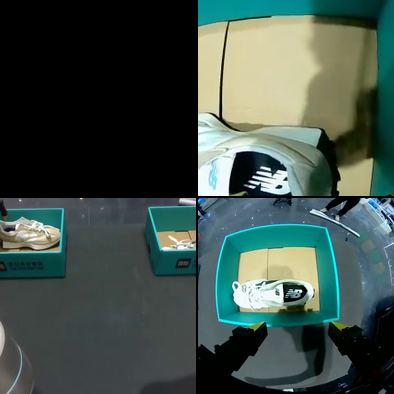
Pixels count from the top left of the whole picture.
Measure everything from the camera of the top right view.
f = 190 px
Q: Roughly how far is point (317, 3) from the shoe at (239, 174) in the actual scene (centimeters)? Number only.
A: 22.1
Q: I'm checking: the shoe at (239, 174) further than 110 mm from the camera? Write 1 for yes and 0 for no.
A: 1
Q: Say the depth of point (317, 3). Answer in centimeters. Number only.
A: 21.5
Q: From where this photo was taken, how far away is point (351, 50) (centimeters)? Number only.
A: 23.5
